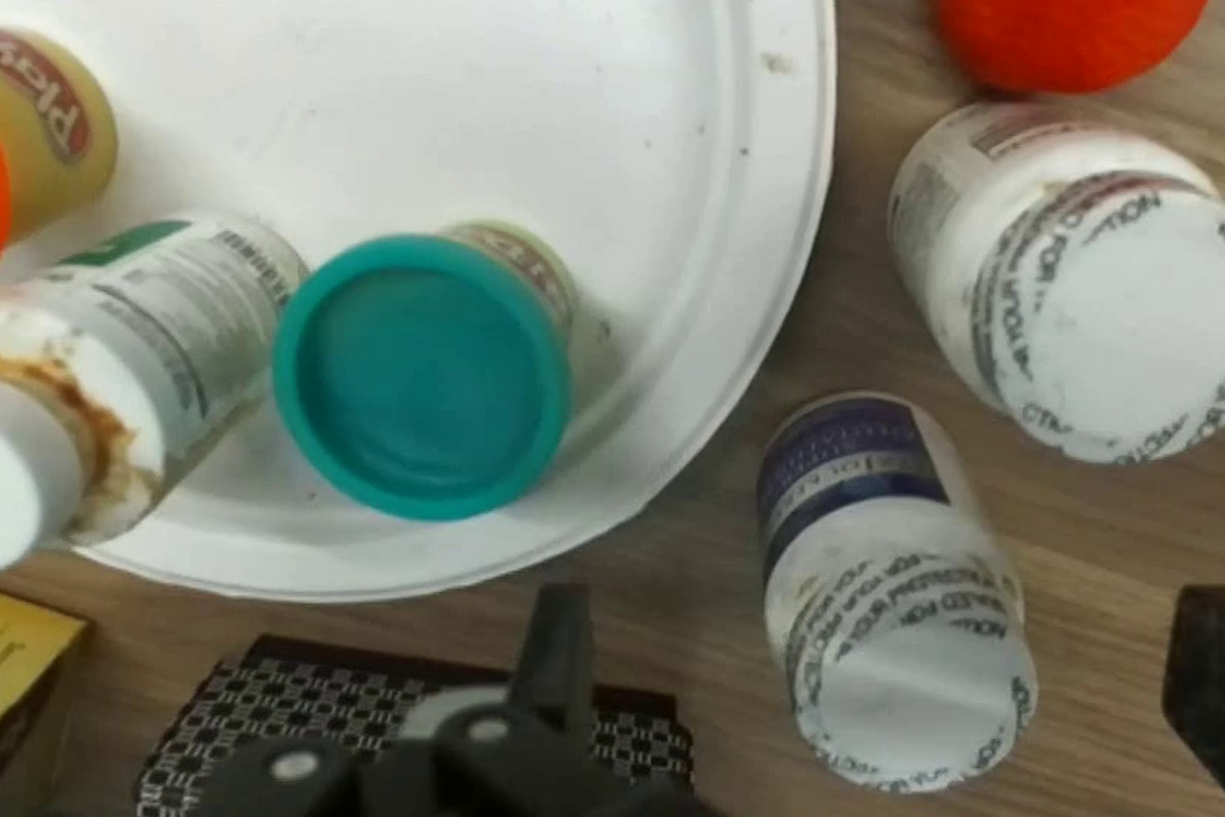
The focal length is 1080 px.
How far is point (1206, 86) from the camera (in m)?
0.213
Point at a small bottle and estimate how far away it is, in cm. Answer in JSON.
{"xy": [79, 379], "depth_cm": 16.4}
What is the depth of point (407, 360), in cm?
18.8
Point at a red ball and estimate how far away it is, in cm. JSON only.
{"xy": [1065, 9], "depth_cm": 16.9}
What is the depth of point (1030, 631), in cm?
26.7
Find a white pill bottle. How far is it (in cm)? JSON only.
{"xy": [894, 594], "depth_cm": 17.3}
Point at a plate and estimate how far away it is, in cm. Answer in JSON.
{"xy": [382, 83], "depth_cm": 21.7}
